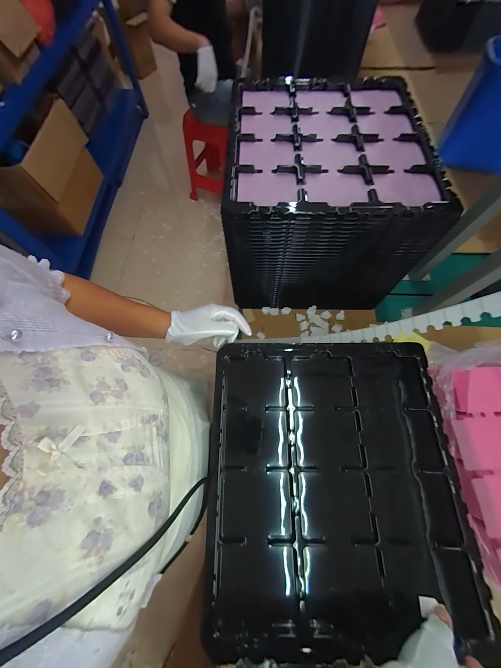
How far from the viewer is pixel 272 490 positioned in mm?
322

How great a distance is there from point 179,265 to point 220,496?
158.5cm

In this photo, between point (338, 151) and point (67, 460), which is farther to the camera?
point (338, 151)

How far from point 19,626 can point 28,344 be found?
0.16 metres

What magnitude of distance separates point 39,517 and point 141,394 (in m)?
0.10

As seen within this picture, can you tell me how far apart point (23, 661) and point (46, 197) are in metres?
1.90

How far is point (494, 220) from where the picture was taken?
580 millimetres

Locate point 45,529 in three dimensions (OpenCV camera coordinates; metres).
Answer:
(-0.126, 0.120, 0.142)

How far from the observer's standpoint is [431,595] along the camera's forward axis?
28.6cm

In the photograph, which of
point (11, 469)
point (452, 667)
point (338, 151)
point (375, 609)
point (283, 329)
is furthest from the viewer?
point (283, 329)

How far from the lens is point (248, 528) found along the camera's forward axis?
30.7 cm

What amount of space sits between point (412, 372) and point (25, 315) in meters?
0.48

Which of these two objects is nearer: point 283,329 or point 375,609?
point 375,609

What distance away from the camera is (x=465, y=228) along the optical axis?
47.0cm

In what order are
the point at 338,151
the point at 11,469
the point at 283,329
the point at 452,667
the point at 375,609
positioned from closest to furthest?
the point at 11,469
the point at 452,667
the point at 375,609
the point at 338,151
the point at 283,329

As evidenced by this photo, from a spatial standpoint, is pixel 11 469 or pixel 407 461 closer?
pixel 11 469

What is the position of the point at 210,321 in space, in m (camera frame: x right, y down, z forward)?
(-0.063, -0.020, 0.365)

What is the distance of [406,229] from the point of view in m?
0.38

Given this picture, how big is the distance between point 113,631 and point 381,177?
1.949ft

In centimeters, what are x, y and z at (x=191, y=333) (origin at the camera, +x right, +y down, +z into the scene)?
(-9.0, 0.0, 35.6)

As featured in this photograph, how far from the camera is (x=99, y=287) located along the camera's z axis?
0.38 metres

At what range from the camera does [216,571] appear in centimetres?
28.5

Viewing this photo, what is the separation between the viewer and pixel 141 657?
0.90 m
